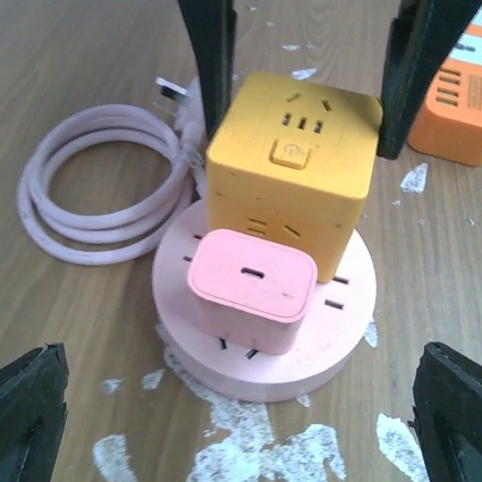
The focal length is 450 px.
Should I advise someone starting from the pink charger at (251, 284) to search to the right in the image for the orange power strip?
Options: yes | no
yes
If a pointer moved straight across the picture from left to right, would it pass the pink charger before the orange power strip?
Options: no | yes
yes
